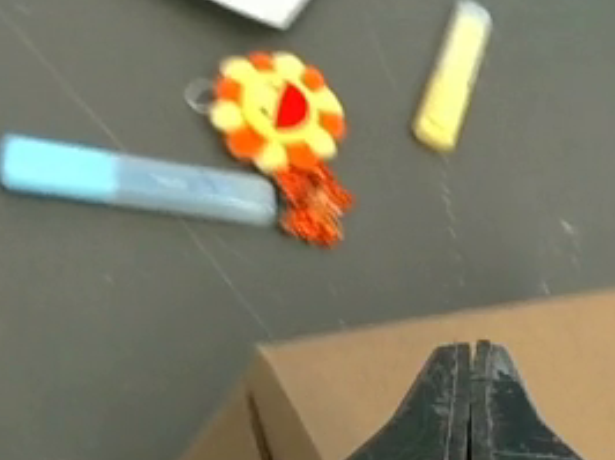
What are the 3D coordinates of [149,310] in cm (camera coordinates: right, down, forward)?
(-6.6, 3.5, 40.6)

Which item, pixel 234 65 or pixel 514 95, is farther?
pixel 514 95

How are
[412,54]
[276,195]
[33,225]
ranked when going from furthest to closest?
[412,54] > [276,195] > [33,225]

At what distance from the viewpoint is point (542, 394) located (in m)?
0.223

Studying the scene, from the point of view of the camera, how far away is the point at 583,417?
8.75 inches

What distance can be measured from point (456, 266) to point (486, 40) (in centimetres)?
17.2

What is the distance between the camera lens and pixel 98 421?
37.6cm

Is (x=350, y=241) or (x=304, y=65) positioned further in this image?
(x=304, y=65)

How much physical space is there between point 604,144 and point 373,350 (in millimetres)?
406

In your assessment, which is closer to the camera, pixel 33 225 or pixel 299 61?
pixel 33 225

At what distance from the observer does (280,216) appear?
451mm

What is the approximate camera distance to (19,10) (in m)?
0.452

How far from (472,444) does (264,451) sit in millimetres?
117

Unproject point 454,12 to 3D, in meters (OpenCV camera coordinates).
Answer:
(0.093, -0.138, 0.568)

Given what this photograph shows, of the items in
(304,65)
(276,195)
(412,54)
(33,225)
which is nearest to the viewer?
(33,225)

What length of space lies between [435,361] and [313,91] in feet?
1.151

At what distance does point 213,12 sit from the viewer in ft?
1.626

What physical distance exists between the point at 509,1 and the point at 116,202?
319 millimetres

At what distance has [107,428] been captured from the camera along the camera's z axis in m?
0.376

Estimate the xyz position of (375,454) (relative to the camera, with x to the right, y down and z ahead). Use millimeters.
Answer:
(8, 24, 98)

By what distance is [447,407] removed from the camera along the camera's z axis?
111mm

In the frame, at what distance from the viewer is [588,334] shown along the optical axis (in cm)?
24.2
